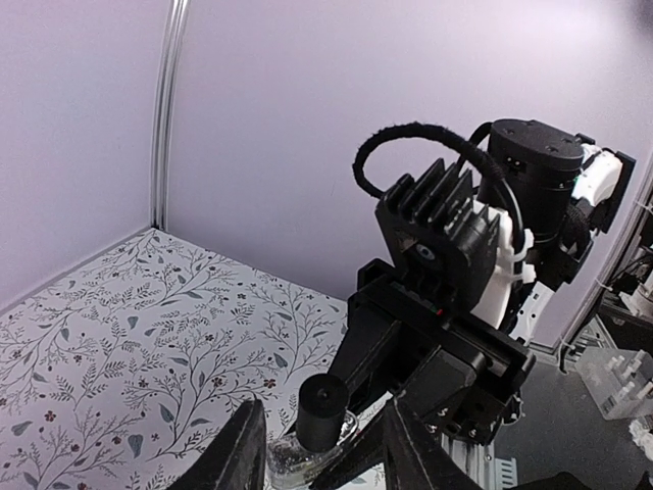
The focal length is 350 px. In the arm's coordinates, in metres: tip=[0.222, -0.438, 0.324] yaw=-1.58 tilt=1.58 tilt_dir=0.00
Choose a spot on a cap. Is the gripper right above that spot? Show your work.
Cap: pixel (321, 409)
Where the gripper would land: (323, 417)
Offset right in the image ≈ -0.001 m
Offset up in the image ≈ 0.002 m
Image right, in the arm's axes = (cos(yaw), sin(yaw)) = (cos(-1.58), sin(-1.58)) = (-0.009, -1.000)
Image up, in the arm's axes = (-sin(yaw), cos(yaw)) = (1.000, -0.009)
Move = offset right * image right + offset up * image up = -0.001 * (-0.009, -1.000) + 0.002 * (1.000, -0.009) = (0.002, 0.001) m
New position = tip + move = (0.222, -0.438) + (0.002, 0.001) = (0.224, -0.437) m
Distance to move = sqrt(0.002^2 + 0.001^2) = 0.002 m
Lined up (within 0.02 m)? 0.002 < 0.02, so yes
